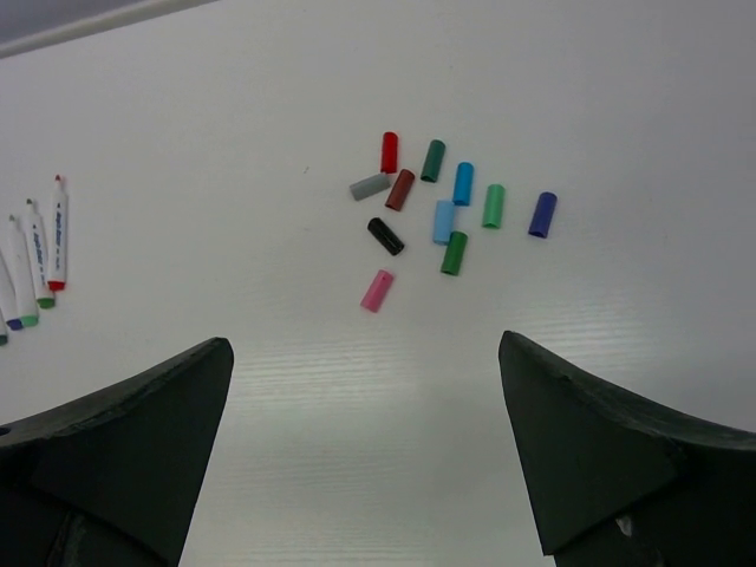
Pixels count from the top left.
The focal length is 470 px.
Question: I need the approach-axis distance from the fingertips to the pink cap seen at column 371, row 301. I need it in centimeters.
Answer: 12.9 cm

